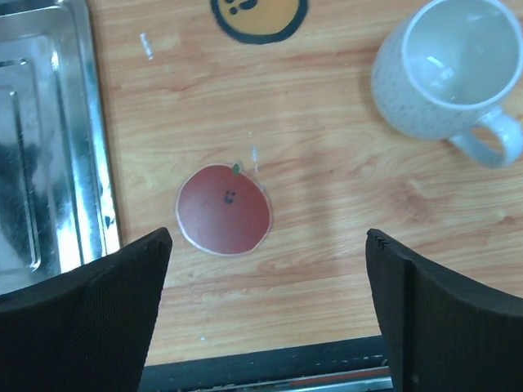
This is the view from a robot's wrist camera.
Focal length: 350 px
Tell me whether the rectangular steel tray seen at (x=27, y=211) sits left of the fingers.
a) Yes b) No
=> a)
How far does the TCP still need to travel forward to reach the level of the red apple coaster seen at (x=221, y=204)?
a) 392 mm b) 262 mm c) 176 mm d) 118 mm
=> d)
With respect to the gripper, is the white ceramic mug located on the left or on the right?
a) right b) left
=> a)
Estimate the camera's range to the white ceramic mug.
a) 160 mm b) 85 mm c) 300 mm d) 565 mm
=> c)
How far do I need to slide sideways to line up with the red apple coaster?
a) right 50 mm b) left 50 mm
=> b)
